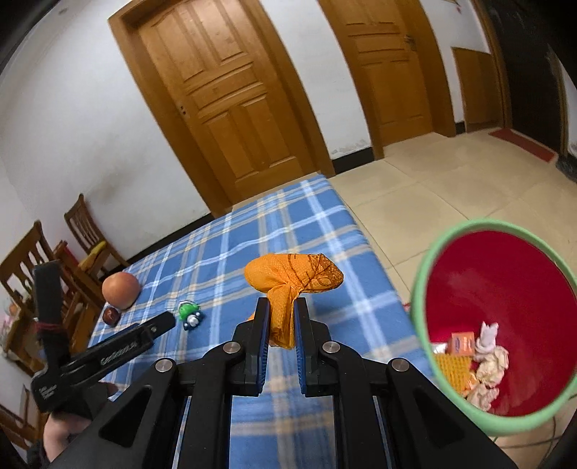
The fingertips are 6.5 cm off the table.
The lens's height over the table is 16.9 cm.
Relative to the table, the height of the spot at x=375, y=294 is 0.0 cm.
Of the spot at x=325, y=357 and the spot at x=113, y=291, the spot at x=113, y=291 is lower.
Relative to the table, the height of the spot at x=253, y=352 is 10.2 cm.
